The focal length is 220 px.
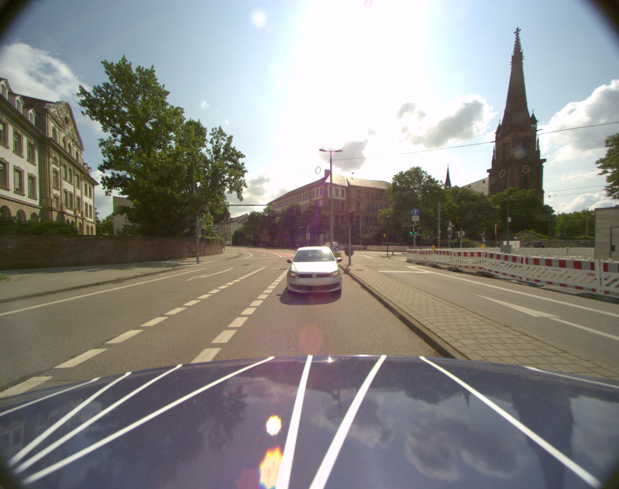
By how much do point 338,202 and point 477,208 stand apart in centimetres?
3488

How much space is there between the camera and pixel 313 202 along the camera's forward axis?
7023 centimetres

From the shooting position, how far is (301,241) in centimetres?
7659

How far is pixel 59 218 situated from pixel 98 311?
3992 cm

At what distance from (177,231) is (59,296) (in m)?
14.1

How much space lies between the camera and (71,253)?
1528cm

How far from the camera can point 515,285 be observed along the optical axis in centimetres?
830

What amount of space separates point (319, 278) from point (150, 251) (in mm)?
20534

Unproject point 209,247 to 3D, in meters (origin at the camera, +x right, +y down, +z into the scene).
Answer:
(-13.44, 0.04, 28.91)

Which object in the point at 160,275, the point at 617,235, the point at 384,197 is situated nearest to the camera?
the point at 617,235

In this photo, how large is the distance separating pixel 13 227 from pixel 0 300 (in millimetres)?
11331

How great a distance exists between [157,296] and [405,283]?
9114mm

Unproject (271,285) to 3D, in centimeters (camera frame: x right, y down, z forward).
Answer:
(-162, 157, 889)

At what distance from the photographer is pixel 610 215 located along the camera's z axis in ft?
27.8

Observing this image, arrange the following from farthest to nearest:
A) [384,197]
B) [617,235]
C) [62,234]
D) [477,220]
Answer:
[384,197] > [477,220] > [62,234] > [617,235]

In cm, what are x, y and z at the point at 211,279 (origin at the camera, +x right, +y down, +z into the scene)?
(-498, 163, 1098)

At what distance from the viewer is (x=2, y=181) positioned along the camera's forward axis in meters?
22.1

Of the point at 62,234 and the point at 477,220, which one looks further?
the point at 477,220

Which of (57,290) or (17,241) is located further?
(17,241)

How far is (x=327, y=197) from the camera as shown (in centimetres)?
6504

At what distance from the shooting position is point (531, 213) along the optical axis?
62445mm

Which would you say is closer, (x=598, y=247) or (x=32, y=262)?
(x=598, y=247)

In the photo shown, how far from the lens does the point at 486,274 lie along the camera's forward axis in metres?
9.99
